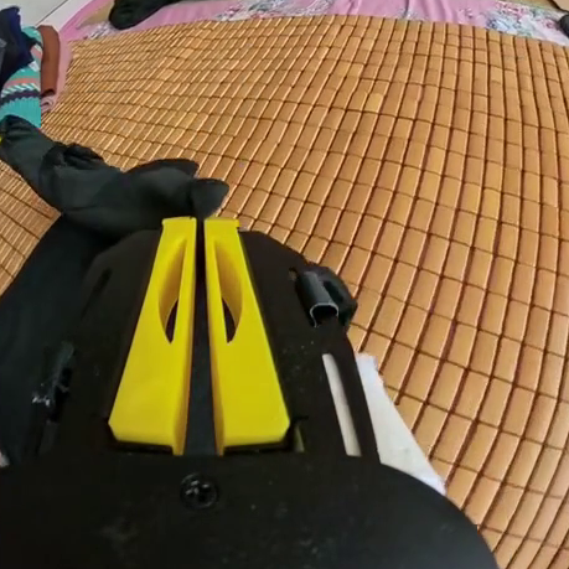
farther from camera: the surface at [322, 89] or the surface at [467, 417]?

surface at [322, 89]

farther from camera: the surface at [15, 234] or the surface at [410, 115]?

surface at [15, 234]

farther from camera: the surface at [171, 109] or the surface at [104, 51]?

surface at [104, 51]

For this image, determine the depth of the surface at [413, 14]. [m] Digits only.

0.505

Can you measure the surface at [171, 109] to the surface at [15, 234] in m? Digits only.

0.360

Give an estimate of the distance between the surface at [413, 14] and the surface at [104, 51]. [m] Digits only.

0.789

